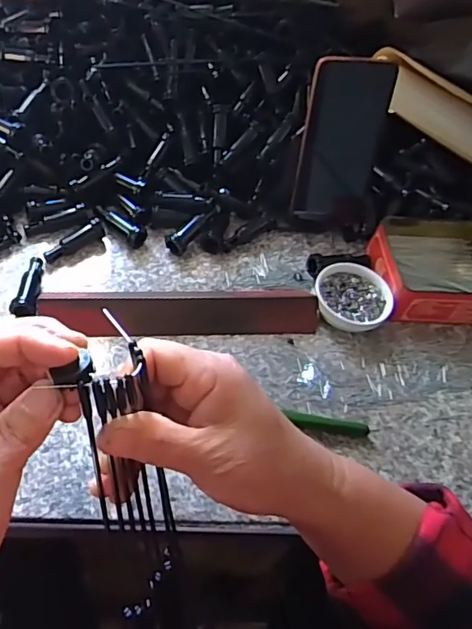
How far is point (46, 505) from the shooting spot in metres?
0.392

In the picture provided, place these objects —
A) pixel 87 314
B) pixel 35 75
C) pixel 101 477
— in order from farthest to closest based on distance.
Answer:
pixel 35 75 → pixel 87 314 → pixel 101 477

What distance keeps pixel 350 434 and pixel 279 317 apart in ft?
0.404

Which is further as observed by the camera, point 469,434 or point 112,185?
point 112,185

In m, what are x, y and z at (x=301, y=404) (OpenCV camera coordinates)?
(0.054, 0.079, 0.486)

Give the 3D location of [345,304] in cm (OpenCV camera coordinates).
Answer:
(10.3, -1.2, 54.1)

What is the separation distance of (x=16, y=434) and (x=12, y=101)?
0.460 m

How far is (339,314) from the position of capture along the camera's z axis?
52.5 cm

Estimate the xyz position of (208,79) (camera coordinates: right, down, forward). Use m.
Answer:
(-0.035, -0.272, 0.602)

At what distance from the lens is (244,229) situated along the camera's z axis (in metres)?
0.573

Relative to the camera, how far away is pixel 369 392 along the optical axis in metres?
0.505

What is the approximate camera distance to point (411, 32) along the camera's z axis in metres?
0.660

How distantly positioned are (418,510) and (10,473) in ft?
0.737

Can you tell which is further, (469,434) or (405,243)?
(405,243)

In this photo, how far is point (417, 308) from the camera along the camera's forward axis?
0.544 m

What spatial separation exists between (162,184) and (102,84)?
0.129 m

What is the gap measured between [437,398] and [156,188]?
0.353 m

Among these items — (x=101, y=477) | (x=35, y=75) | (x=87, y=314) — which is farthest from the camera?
(x=35, y=75)

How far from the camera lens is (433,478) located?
468mm

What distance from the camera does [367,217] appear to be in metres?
0.612

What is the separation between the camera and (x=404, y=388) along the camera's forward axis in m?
0.517

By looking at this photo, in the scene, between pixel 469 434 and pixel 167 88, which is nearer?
pixel 469 434

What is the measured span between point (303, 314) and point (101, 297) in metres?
0.195
